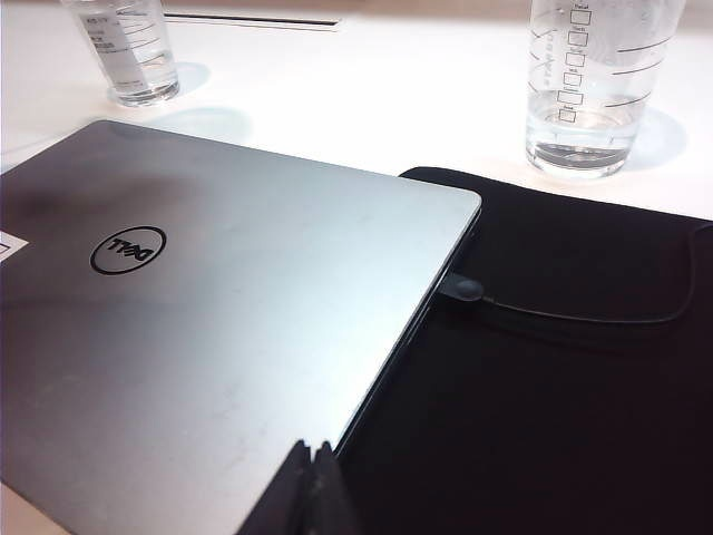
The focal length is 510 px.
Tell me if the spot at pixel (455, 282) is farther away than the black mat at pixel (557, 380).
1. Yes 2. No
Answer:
1
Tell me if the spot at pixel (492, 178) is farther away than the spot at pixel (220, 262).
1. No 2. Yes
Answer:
2
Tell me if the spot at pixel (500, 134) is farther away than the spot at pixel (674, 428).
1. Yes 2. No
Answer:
1
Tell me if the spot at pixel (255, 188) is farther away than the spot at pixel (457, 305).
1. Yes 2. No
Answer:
1
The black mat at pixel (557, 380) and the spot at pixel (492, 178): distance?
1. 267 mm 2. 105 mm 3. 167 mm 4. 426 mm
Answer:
3
